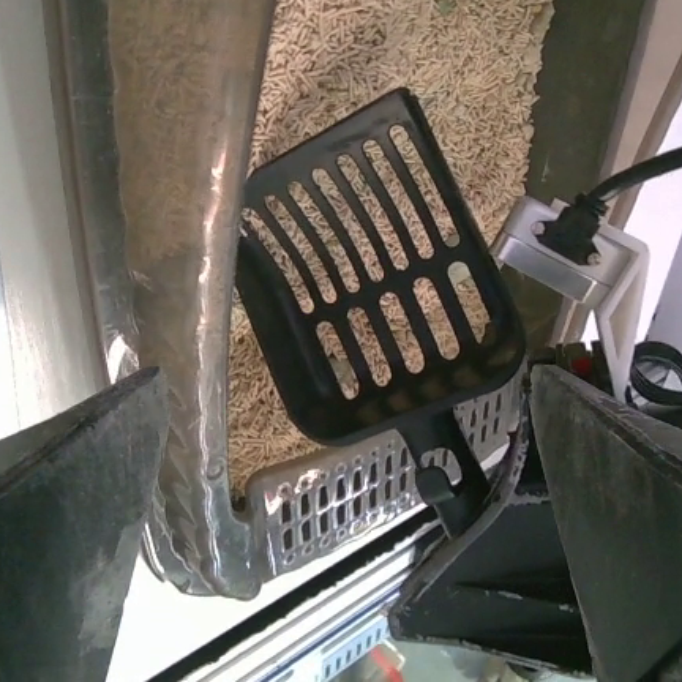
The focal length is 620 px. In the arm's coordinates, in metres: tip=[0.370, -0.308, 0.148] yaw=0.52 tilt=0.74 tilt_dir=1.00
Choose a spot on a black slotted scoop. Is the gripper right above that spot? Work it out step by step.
Black slotted scoop: pixel (363, 264)
Where the gripper would land: (140, 217)
Error right in the picture ≈ 0.068 m
Error up in the picture ≈ -0.023 m
Picture right, in the arm's axes = (cos(yaw), sin(yaw)) = (cos(0.52), sin(0.52)) = (0.868, 0.497)
Picture up, in the arm's axes = (-sin(yaw), cos(yaw)) = (-0.497, 0.868)
Move = error right × picture right + error up × picture up = 0.068 × (0.868, 0.497) + (-0.023) × (-0.497, 0.868) = (0.070, 0.014) m
Goal = tip + move = (0.370, -0.308) + (0.070, 0.014) = (0.440, -0.294) m
Length of the move = √(0.070² + 0.014²) = 0.071 m
Lined up (within 0.02 m)? 0.071 ≥ 0.02, so no
